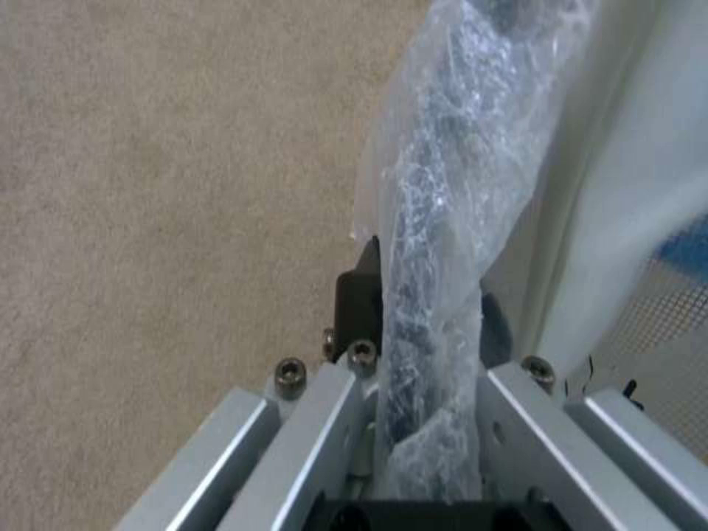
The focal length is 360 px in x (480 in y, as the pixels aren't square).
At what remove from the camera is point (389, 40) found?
2.032ft

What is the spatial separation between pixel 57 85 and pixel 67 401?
0.327 meters

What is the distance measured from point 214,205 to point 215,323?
0.120 meters

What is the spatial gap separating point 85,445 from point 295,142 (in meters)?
0.366

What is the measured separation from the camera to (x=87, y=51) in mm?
505

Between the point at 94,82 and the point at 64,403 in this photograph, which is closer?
the point at 64,403

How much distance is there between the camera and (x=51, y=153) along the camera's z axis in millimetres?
445

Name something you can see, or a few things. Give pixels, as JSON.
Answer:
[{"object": "crinkled bag", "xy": [428, 296]}]

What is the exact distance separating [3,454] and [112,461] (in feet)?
0.310

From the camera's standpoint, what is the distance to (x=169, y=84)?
0.512 meters

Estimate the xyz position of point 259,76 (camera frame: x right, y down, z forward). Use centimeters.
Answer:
(-14.5, -21.9, 54.6)

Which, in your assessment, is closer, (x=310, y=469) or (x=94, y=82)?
(x=310, y=469)

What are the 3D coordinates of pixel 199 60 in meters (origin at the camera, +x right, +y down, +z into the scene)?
(-0.233, -0.233, 0.535)

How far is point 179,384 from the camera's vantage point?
1.293 feet

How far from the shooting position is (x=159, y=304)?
41.5cm

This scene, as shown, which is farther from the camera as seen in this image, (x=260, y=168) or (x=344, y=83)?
(x=344, y=83)

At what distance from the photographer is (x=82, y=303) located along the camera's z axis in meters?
0.396

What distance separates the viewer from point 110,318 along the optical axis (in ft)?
1.306
